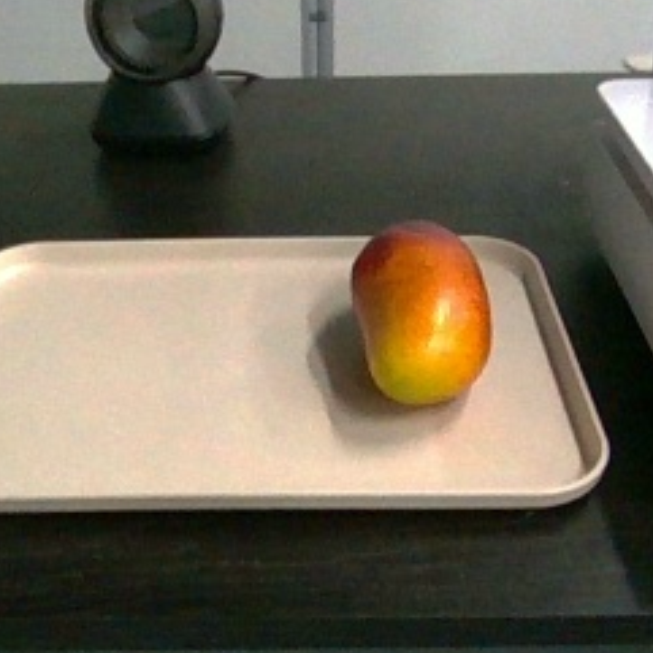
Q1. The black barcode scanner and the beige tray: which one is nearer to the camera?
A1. the beige tray

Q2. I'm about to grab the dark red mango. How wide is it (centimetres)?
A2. 5.7 centimeters

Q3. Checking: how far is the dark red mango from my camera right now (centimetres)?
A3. 46.0 centimeters

